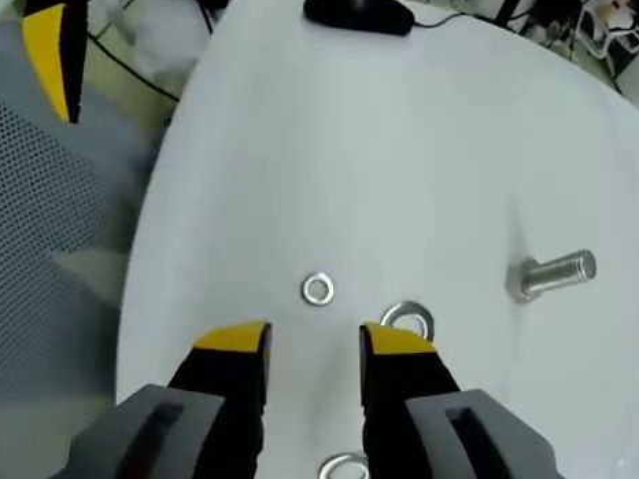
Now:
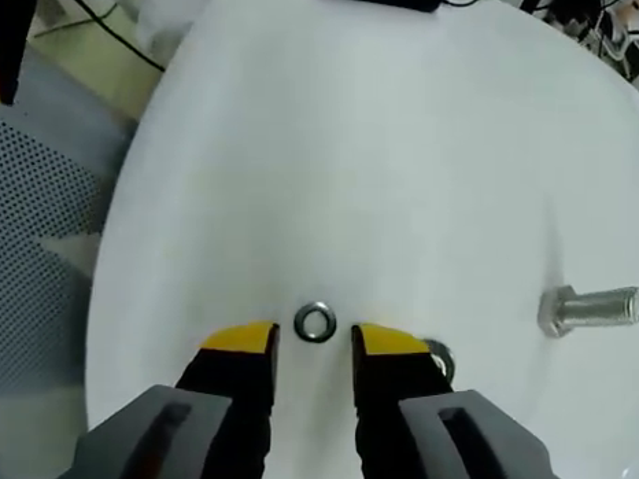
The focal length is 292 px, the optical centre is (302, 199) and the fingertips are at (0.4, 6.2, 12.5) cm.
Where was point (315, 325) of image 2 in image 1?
[317, 290]
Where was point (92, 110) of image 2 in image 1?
[123, 125]
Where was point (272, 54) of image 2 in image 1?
[272, 81]
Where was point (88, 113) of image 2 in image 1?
[119, 127]
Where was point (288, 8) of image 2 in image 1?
[282, 39]
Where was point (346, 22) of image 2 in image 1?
[333, 49]
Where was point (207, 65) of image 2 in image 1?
[217, 92]
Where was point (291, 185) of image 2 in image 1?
[291, 190]
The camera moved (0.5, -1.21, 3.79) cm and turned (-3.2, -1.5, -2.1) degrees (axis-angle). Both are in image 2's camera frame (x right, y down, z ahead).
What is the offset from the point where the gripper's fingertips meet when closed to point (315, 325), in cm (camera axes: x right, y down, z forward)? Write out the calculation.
In image 1: (317, 290)
Lens distortion: too large to triangulate
Depth by eye ≈ 12.2 cm
Right of the camera ≈ 0.6 cm
Down from the camera ≈ 5.6 cm
From the fingertips = (right, down, depth) - fingertips = (0.6, 5.6, 12.2) - (0.4, 6.2, 12.5) = (0.2, -0.6, -0.3) cm
Between the fingers? yes
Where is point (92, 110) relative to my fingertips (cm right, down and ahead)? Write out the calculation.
In image 1: (123, 125)
Lens distortion: too large to triangulate
Depth by eye ≈ 13.7 cm
Right of the camera ≈ -12.7 cm
Down from the camera ≈ -5.4 cm
From the fingertips = (right, down, depth) - fingertips = (-12.7, -5.4, 13.7) - (0.4, 6.2, 12.5) = (-13.1, -11.6, 1.2) cm
Between the fingers? no
